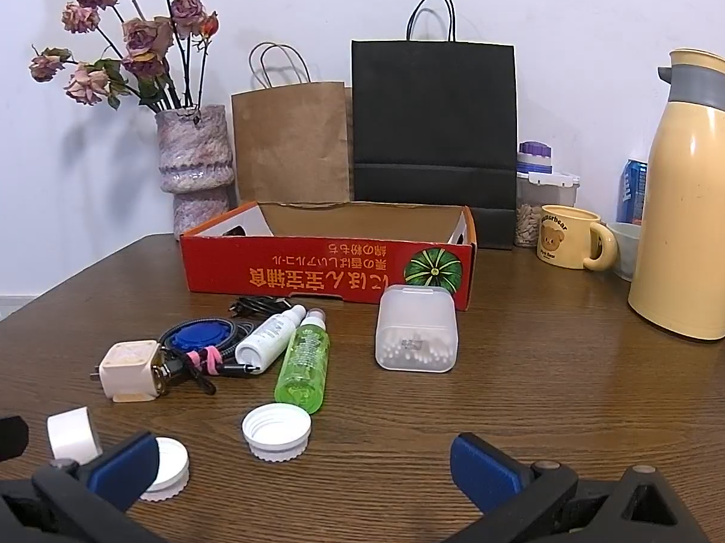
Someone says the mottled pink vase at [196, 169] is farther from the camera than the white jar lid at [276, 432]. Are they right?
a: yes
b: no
a
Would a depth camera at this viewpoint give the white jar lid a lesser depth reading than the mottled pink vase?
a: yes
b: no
a
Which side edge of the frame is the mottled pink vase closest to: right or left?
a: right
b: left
b
